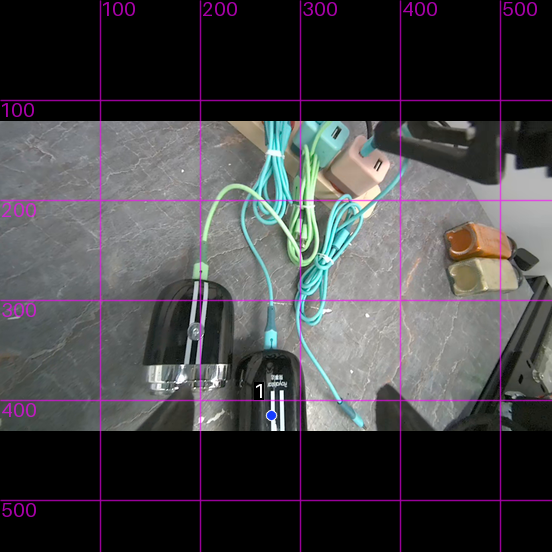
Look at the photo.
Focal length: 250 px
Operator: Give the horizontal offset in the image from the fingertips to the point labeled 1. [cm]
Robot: Left by 1.0 cm.
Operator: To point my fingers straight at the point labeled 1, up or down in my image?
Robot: Down.
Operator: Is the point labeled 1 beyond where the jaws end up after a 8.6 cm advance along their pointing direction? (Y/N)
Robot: N.
